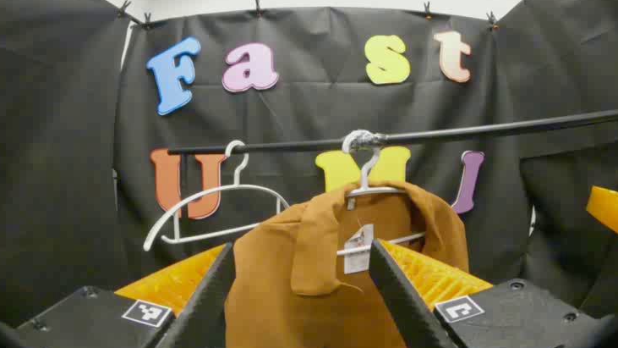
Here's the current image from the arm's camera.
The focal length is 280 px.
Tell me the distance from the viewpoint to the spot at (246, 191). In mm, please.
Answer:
898 mm
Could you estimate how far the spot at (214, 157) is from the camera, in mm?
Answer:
885 mm
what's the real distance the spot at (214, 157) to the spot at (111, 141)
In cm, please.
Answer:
47.5 cm
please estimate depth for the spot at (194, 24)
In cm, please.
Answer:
91.4 cm
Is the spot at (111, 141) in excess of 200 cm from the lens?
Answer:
No
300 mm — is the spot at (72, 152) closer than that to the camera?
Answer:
No
